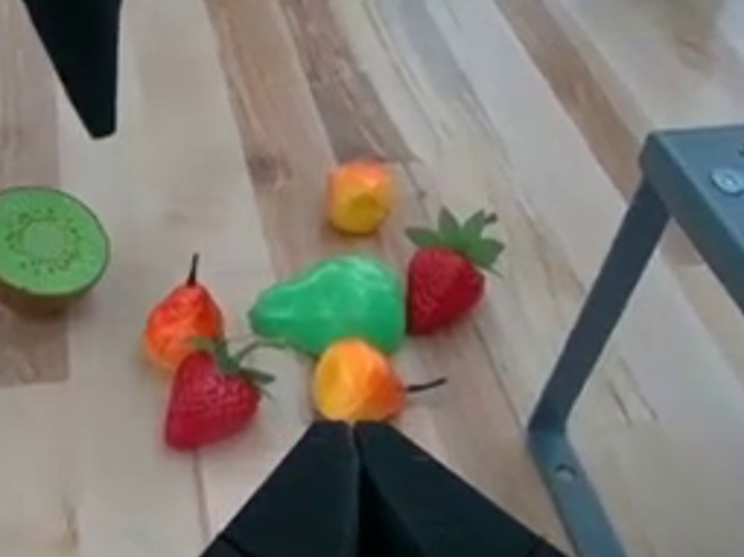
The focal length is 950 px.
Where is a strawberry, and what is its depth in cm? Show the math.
Pixel: (459, 252)
Endpoints: (455, 220), (455, 319)
Apparent size = 319 - 220 = 99 px
Real size ≈ 4.1 cm
Distance = focal length × real size / apparent size = 950 × 4.1 / 99 = 39.3 cm
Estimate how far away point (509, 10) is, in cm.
56.8
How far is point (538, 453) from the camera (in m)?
0.345
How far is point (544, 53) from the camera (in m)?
0.537
